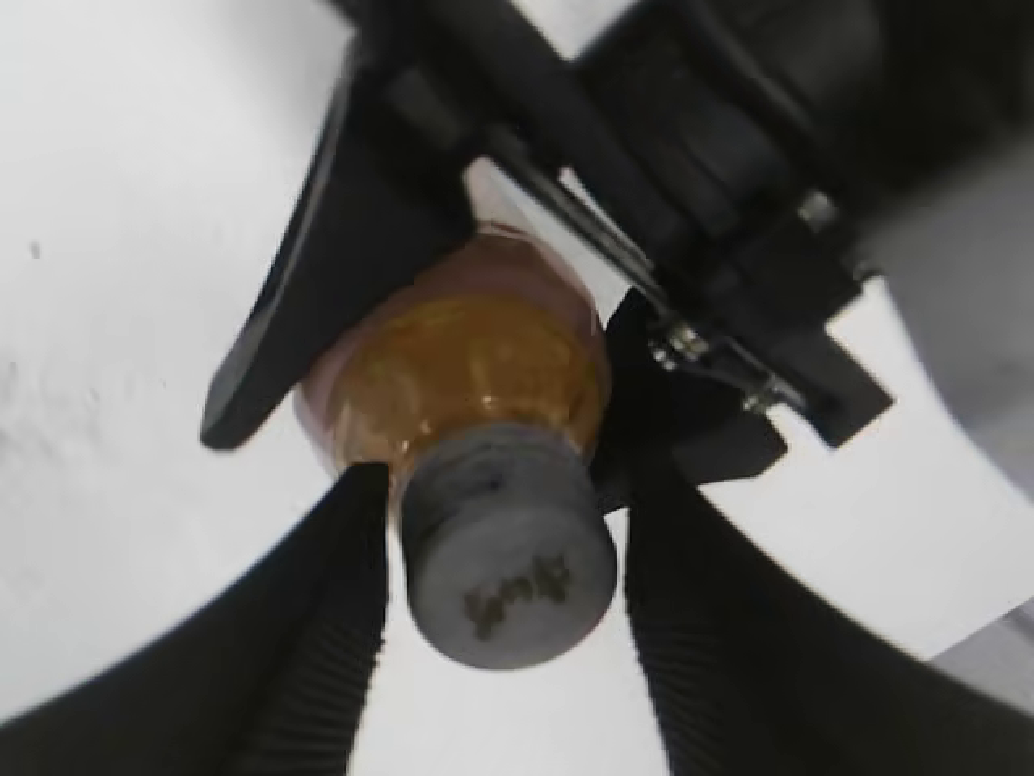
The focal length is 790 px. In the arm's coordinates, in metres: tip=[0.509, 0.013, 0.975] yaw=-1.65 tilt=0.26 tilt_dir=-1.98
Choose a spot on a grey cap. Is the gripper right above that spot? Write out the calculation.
Grey cap: pixel (509, 574)
Spot straight below the gripper: (513, 524)
Offset right in the image ≈ -0.005 m
Offset up in the image ≈ 0.007 m, after correcting for the viewing angle (in raw pixels, the point is below the landing spot)
Image right, in the arm's axes = (cos(yaw), sin(yaw)) = (cos(-1.65), sin(-1.65)) = (-0.079, -0.997)
Image up, in the arm's axes = (-sin(yaw), cos(yaw)) = (0.997, -0.079)
Move = offset right × image right + offset up × image up = -0.005 × (-0.079, -0.997) + 0.007 × (0.997, -0.079) = (0.007, 0.004) m
New position = tip + move = (0.509, 0.013) + (0.007, 0.004) = (0.516, 0.017) m
Distance to move = √(0.007² + 0.004²) = 0.008 m
Lined up (within 0.02 m)? 0.008 < 0.02, so yes
